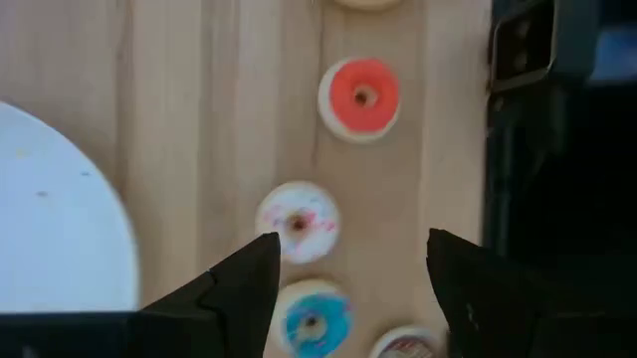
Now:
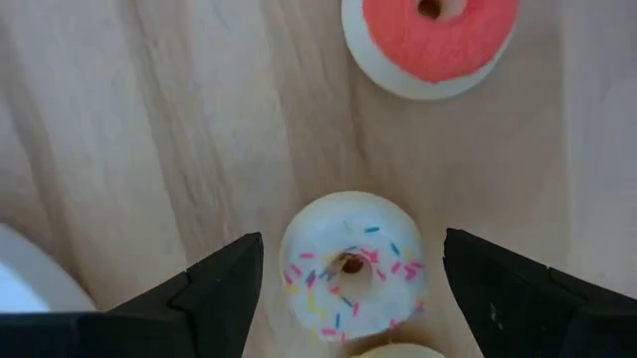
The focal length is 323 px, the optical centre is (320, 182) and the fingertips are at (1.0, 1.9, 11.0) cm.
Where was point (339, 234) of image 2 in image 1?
[296, 199]
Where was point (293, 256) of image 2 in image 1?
[267, 207]
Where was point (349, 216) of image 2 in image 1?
[302, 193]
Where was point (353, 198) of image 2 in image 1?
[306, 184]
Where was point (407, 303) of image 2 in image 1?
[324, 245]
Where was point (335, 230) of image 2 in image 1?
[294, 199]
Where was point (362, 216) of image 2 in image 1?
[309, 194]
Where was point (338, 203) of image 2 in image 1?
[298, 186]
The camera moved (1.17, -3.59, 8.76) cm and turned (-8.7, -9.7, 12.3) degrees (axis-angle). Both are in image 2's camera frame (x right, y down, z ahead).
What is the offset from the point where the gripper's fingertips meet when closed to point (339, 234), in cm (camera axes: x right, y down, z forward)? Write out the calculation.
In image 1: (296, 199)
Lens distortion: small
Without the rotation = (296, 199) rotated by (8.7, 9.7, -12.3) degrees = (349, 149)
Disparity in y = 149 − 234 = -85 px
Pixels from centre = 149 − 182 = -33 px
Depth = (focal length × move down − pixels from centre × move ahead) ÷ disparity = (323 × (-3.59) − (-33) × 8.76) ÷ (-85) = (-1159.57 − (-289.08)) ÷ (-85) = -870.49 ÷ (-85) = 10.2 cm
Right of the camera = (x − centre x) × depth ÷ focal length = (339 − 320) × 10.2 ÷ 323 = 0.6 cm
Down from the camera = (y − centre y) × depth ÷ focal length = (234 − 182) × 10.2 ÷ 323 = 1.6 cm
From the fingertips = (right, down, depth) − fingertips = (0.6, 1.6, 10.2) − (1.0, 1.9, 11.0) = (-0.4, -0.3, -0.8) cm
Between the fingers? yes
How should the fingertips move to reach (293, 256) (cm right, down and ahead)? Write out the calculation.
In image 1: (267, 207)
Lens distortion: small
Without the rotation = (267, 207) rotated by (8.7, 9.7, -12.3) degrees = (323, 163)
Disparity in y = 163 − 256 = -93 px
Pixels from centre = 163 − 182 = -19 px
Depth = (focal length × move down − pixels from centre × move ahead) ÷ disparity = (323 × (-3.59) − (-19) × 8.76) ÷ (-93) = (-1159.57 − (-166.44)) ÷ (-93) = -993.13 ÷ (-93) = 10.7 cm
Right of the camera = (x − centre x) × depth ÷ focal length = (293 − 320) × 10.7 ÷ 323 = -0.9 cm
Down from the camera = (y − centre y) × depth ÷ focal length = (256 − 182) × 10.7 ÷ 323 = 2.5 cm
From the fingertips = (right, down, depth) − fingertips = (-0.9, 2.5, 10.7) − (1.0, 1.9, 11.0) = (-1.9, 0.6, -0.3) cm
Between the fingers? yes
